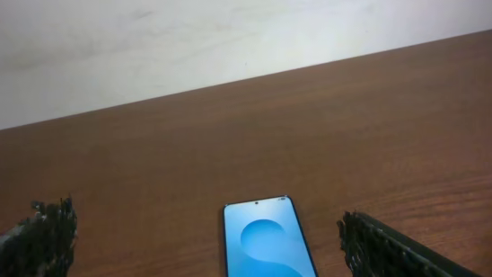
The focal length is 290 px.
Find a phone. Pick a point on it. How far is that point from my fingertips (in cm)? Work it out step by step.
Where the fingertips would meet: pixel (211, 226), depth ≈ 9.5 cm
Phone: pixel (268, 256), depth ≈ 26.7 cm
Ahead = object depth - fingertip depth = 26.7 - 9.5 = 17.2 cm
Right of the fingertips ≈ 5.1 cm
Down from the fingertips ≈ 8.9 cm
Straight-line distance = √(ahead² + right² + down²) = √(17.2² + 5.1² + 8.9²) = 20.0 cm
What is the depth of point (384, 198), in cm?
30.3
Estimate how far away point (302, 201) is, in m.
0.320
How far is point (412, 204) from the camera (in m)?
0.290
